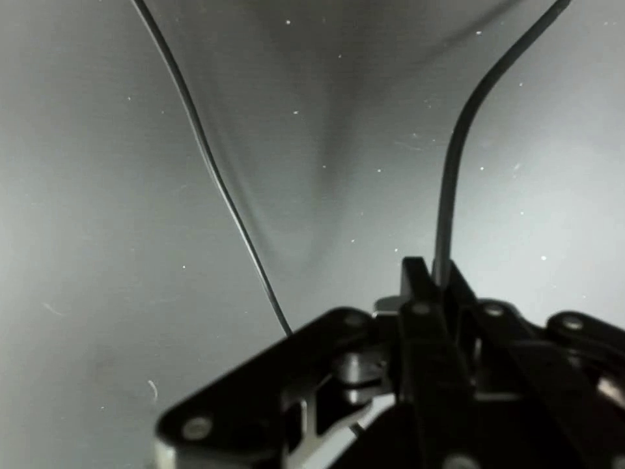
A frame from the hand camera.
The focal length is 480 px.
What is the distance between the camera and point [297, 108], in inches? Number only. 10.5
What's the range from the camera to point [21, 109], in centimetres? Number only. 30.5
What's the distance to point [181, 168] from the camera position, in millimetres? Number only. 301
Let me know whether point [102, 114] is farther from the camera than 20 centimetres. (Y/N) Y
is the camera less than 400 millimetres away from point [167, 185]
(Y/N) Y
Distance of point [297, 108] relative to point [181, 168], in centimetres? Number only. 8.4
